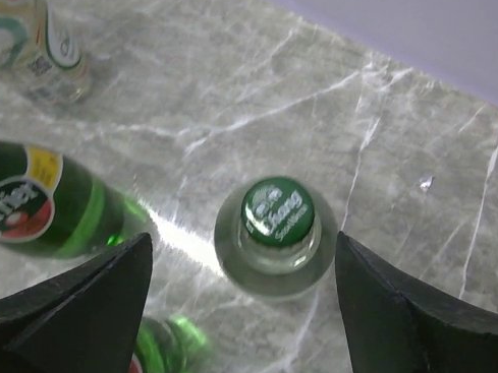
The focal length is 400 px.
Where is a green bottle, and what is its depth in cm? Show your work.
Location: (34, 201)
Edge pixels: (15, 250), (46, 148)
Apparent size = √((46 − 15)² + (250 − 148)²) = 107 px
Real size ≈ 5.9 cm
Depth = focal length × real size ÷ apparent size = 400 × 5.9 ÷ 107 = 22.1 cm
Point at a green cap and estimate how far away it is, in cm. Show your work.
Location: (278, 211)
Edge pixels: (241, 212), (314, 212)
Apparent size = 314 − 241 = 73 px
Real size ≈ 2.6 cm
Depth = focal length × real size ÷ apparent size = 400 × 2.6 ÷ 73 = 14.2 cm
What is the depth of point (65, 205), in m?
0.225
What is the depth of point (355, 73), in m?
0.344
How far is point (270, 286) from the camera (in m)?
0.193
